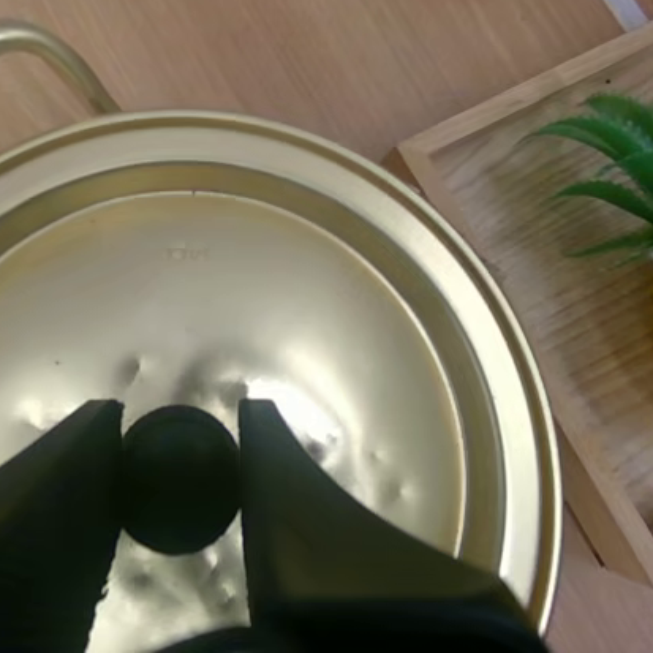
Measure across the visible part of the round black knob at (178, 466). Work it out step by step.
Real span ≈ 2.7 cm
Edges: (176, 405), (182, 553)
Span in pixels = √((182 − 176)² + (553 − 405)²) = 148 px
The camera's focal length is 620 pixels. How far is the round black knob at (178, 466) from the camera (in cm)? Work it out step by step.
Depth = focal length × real span / span in pixels = 620 × 2.7 / 148 = 11.3 cm
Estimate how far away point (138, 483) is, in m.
0.117
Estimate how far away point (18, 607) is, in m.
0.075
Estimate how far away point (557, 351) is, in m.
0.217
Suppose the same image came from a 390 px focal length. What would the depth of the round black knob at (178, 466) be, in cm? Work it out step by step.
Depth = focal length × real span / span in pixels = 390 × 2.7 / 148 = 7.1 cm
